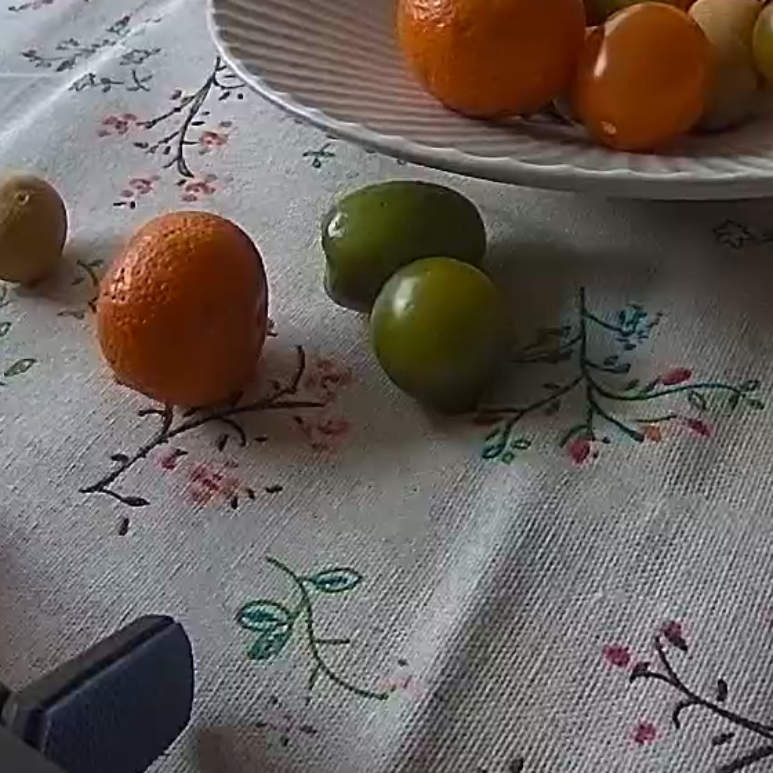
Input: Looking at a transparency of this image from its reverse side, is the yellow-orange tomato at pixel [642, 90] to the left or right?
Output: Left
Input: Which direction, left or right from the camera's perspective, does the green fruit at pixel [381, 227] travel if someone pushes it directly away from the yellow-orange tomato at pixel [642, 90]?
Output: Left
